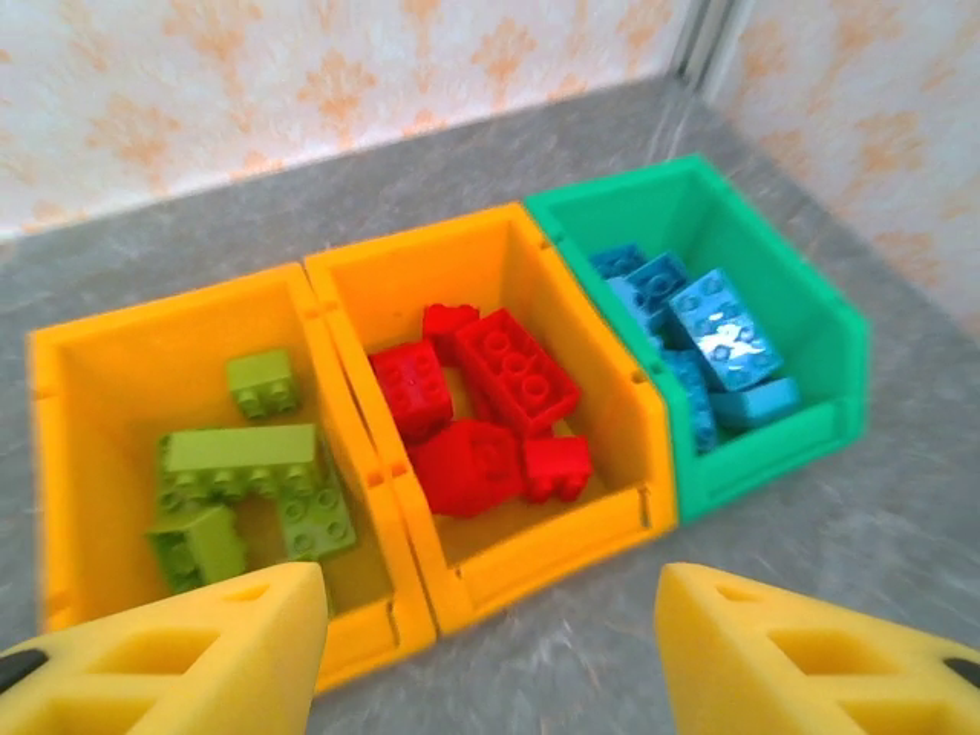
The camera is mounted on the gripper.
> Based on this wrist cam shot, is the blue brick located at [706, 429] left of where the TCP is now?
no
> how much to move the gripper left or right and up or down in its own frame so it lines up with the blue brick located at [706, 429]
11.3 cm right, then 9.4 cm down
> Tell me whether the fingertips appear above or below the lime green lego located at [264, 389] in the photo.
below
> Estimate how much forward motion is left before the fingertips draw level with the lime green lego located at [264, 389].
20.2 cm
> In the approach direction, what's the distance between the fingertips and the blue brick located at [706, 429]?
20.3 cm
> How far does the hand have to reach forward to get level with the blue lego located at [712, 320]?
23.2 cm
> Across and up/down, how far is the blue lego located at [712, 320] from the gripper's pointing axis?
11.8 cm right, then 4.4 cm down
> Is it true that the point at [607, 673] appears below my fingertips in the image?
yes
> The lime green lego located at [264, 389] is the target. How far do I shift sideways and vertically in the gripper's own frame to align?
11.6 cm left, then 7.2 cm down
